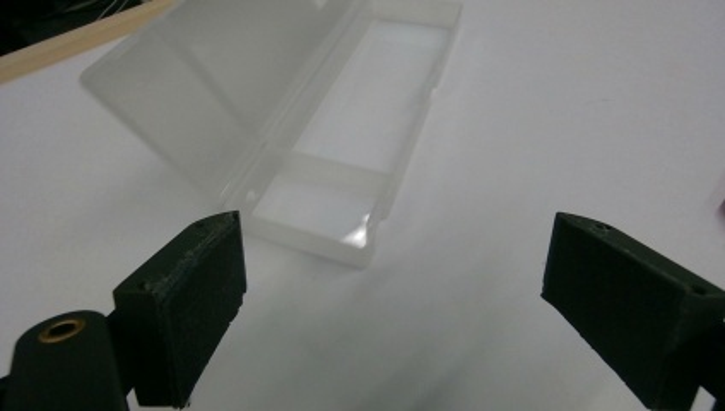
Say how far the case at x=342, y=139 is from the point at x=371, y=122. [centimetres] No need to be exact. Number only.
2
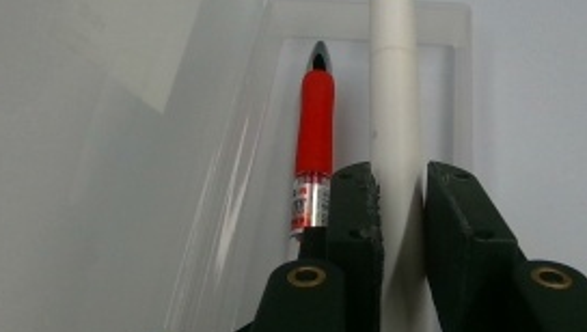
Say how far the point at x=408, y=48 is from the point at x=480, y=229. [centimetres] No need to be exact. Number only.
5
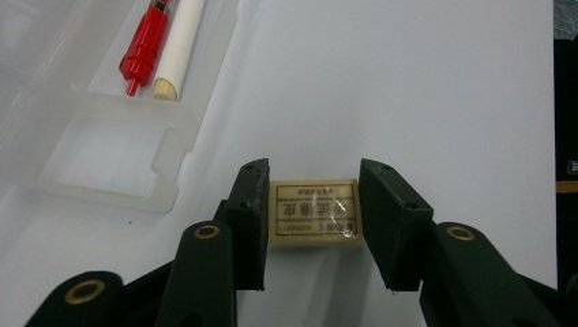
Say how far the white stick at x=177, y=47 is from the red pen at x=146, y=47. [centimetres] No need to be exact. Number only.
2
